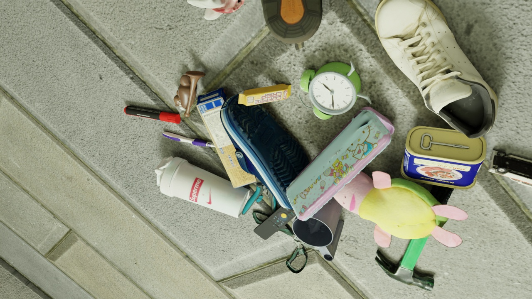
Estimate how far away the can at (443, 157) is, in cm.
60.2
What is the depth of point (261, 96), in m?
0.669
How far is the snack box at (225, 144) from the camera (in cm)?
78.2
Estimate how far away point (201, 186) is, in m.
0.848
